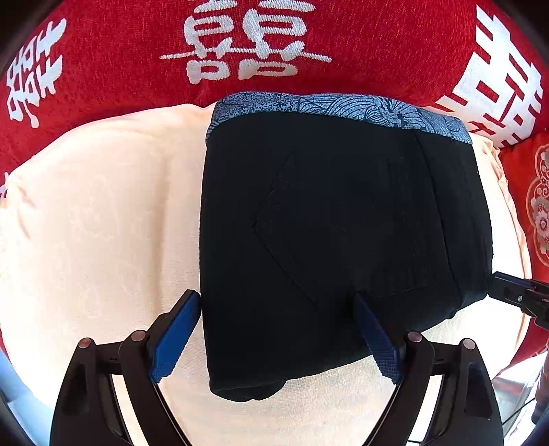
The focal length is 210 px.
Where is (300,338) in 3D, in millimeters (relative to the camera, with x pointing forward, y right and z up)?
(98, 13, -53)

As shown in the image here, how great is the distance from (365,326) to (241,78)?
242 millimetres

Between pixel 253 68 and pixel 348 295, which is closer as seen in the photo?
pixel 348 295

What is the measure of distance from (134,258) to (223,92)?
199mm

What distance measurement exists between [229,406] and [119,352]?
0.532 ft

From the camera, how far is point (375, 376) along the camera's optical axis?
7.20 inches

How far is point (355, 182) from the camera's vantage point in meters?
0.126

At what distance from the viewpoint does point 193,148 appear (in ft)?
0.650

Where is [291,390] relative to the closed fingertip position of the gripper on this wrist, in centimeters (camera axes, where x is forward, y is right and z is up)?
(3.8, 1.5, -12.0)

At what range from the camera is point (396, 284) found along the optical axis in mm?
110

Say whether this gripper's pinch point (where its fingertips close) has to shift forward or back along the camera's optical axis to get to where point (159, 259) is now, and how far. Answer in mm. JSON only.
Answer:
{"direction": "forward", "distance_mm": 41}

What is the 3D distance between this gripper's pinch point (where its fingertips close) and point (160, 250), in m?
0.115

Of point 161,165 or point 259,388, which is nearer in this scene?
point 259,388

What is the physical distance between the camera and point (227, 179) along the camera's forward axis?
12.2 cm

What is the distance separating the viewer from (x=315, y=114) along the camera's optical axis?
0.137 meters

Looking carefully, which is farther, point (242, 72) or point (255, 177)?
point (242, 72)

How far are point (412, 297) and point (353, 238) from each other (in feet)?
0.177

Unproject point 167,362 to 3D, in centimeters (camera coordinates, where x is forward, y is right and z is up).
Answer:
(6.5, -4.3, -5.1)

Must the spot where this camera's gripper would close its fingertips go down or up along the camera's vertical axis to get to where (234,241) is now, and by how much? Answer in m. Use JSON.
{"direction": "up", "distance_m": 0.031}

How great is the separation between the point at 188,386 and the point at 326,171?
21.6 cm

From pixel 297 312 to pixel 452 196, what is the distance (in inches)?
6.02

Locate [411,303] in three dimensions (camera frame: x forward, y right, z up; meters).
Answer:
(0.104, 0.082, -0.042)

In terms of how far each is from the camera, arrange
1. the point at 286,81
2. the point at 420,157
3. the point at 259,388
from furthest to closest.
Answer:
1. the point at 286,81
2. the point at 420,157
3. the point at 259,388

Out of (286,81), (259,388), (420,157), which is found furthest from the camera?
(286,81)

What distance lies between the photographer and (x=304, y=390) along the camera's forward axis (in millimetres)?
170

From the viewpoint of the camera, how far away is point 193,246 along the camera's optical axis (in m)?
0.178

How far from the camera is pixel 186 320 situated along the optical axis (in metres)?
0.091
